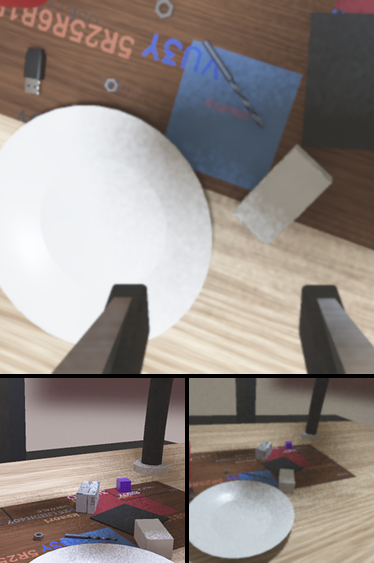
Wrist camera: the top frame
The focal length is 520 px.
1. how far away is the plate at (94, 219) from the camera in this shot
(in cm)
Looks like 43.9 cm.
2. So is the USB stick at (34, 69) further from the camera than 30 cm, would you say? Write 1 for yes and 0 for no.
1
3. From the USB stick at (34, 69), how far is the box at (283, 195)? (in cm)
Approximately 22.3 cm.
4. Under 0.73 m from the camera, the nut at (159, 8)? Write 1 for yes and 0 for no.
1
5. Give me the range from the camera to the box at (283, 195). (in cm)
Roughly 36.7 cm from the viewpoint.
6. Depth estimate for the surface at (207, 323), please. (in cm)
Approximately 43.2 cm.
